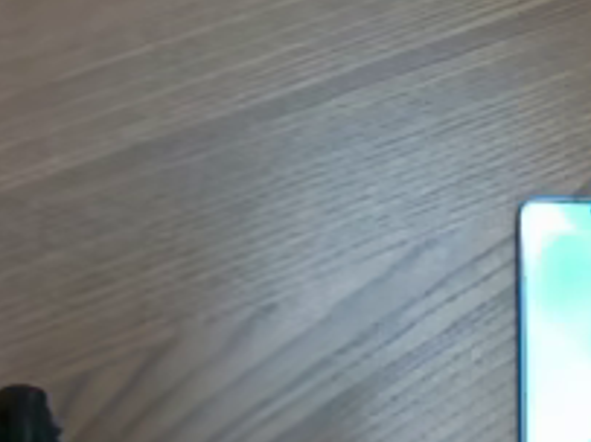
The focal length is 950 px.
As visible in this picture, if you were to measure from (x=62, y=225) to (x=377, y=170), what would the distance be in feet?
0.471

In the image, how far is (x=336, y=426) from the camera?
45.1 cm

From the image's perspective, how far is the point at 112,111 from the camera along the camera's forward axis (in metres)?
0.473

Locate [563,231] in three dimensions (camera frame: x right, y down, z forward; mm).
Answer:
(131, 6, 457)

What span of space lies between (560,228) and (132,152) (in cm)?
20.7

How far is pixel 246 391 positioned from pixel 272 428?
0.81 inches

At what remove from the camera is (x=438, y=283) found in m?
0.461

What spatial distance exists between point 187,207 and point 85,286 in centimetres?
5.5

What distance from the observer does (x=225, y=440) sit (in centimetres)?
44.9

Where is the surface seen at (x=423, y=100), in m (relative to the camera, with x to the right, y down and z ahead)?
(0.064, -0.061, 0.476)

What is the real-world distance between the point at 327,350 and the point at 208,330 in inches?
2.13

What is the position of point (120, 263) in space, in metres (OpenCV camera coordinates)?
(-0.075, 0.017, 0.462)

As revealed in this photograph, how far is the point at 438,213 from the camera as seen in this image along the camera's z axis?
18.39 inches

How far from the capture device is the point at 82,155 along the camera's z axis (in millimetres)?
469

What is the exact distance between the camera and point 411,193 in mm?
468

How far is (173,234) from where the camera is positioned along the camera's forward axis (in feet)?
1.522

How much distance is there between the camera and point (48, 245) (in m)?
0.463

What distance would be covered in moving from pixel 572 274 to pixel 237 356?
6.34 inches
